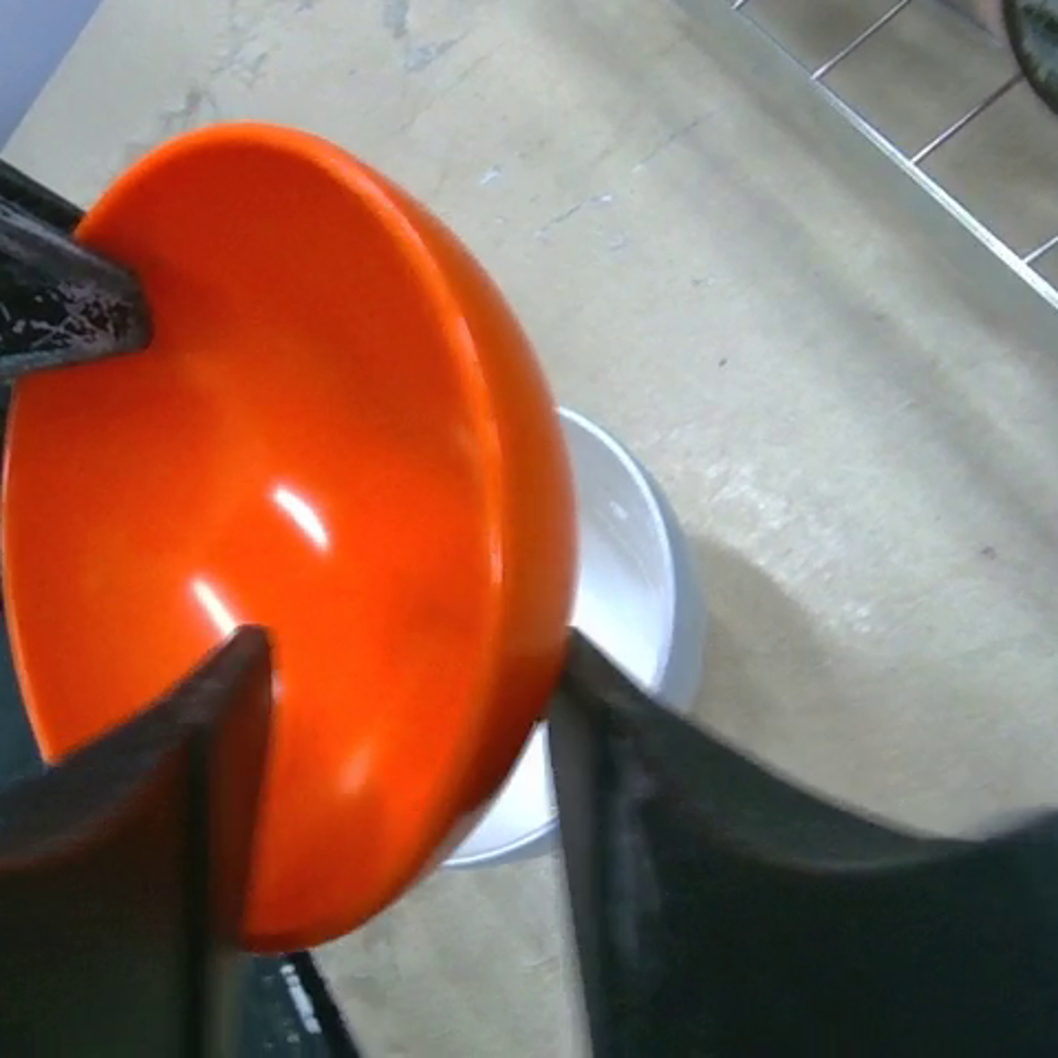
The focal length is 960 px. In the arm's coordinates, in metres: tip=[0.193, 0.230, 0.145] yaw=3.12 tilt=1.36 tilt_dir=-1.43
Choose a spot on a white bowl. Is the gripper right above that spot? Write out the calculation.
White bowl: pixel (638, 611)
Going straight down, the gripper lands at: (414, 644)
Error right in the image ~ -0.019 m, after correcting for the viewing angle (in raw pixels, the point is right of the landing spot)
Error up in the image ~ 0.046 m
Image right, in the arm's axes = (cos(yaw), sin(yaw)) = (cos(3.12), sin(3.12)) = (-1.000, 0.022)
Image up, in the arm's axes = (-sin(yaw), cos(yaw)) = (-0.022, -1.000)
Move = error right * image right + error up * image up = -0.019 * (-1.000, 0.022) + 0.046 * (-0.022, -1.000) = (0.018, -0.046) m
Goal = tip + move = (0.193, 0.230) + (0.018, -0.046) = (0.211, 0.184) m
Length of the move = sqrt(0.018**2 + (-0.046)**2) = 0.049 m
Lined up (within 0.02 m)? 0.049 >= 0.02, so no
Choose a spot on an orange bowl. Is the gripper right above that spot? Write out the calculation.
Orange bowl: pixel (294, 474)
Going straight down, the gripper lands at: (414, 644)
Error right in the image ~ -0.021 m
Error up in the image ~ 0.033 m
Image right, in the arm's axes = (cos(yaw), sin(yaw)) = (cos(3.12), sin(3.12)) = (-1.000, 0.022)
Image up, in the arm's axes = (-sin(yaw), cos(yaw)) = (-0.022, -1.000)
Move = error right * image right + error up * image up = -0.021 * (-1.000, 0.022) + 0.033 * (-0.022, -1.000) = (0.020, -0.033) m
Goal = tip + move = (0.193, 0.230) + (0.020, -0.033) = (0.213, 0.197) m
Length of the move = sqrt(0.020**2 + (-0.033)**2) = 0.039 m
Lined up (within 0.02 m)? 0.039 >= 0.02, so no
